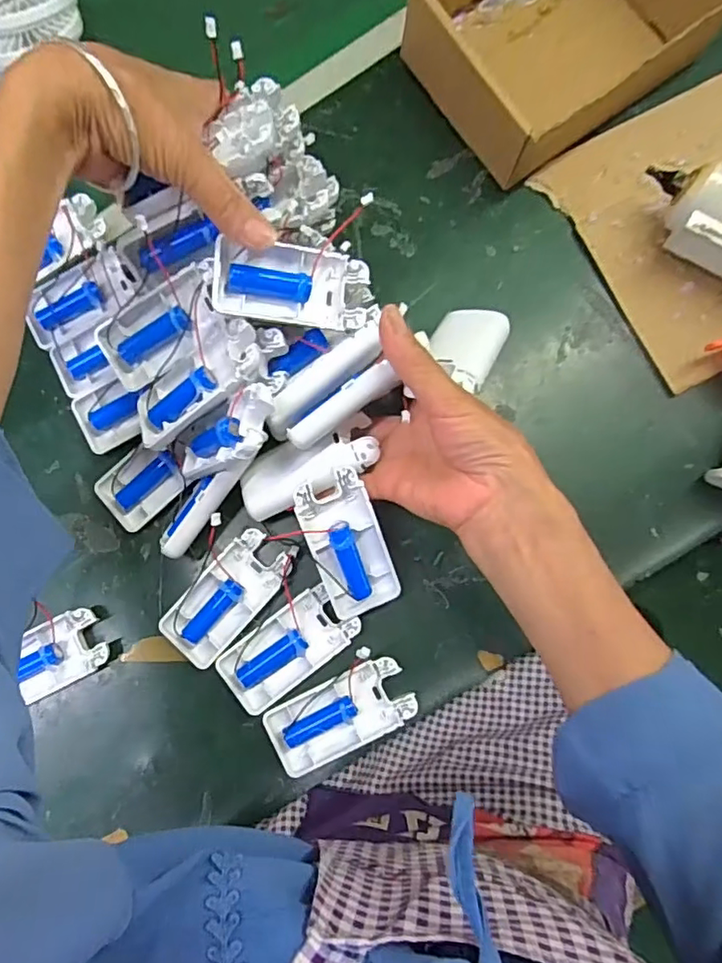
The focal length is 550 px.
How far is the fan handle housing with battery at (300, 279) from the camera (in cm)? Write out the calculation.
Endpoints: (212, 276), (372, 294)
Actual size: about 9.7 cm
Size in the image = sqrt((372 - 212)^2 + (294 - 276)^2) = 161 px
Depth = focal length * actual size / size in the image = 550 * 9.7 / 161 = 33.1 cm
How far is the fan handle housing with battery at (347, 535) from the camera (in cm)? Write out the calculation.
Endpoints: (306, 484), (358, 616)
Actual size: about 8.9 cm
Size in the image = sqrt((358 - 306)^2 + (616 - 484)^2) = 142 px
Depth = focal length * actual size / size in the image = 550 * 8.9 / 142 = 34.5 cm
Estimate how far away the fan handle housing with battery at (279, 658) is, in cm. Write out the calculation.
Endpoints: (243, 708), (358, 617)
Actual size: about 9.8 cm
Size in the image = sqrt((358 - 243)^2 + (708 - 617)^2) = 147 px
Depth = focal length * actual size / size in the image = 550 * 9.8 / 147 = 36.7 cm
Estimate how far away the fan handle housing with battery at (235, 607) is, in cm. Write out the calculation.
Endpoints: (293, 547), (189, 662)
Actual size: about 10.6 cm
Size in the image = sqrt((293 - 189)^2 + (662 - 547)^2) = 155 px
Depth = focal length * actual size / size in the image = 550 * 10.6 / 155 = 37.6 cm
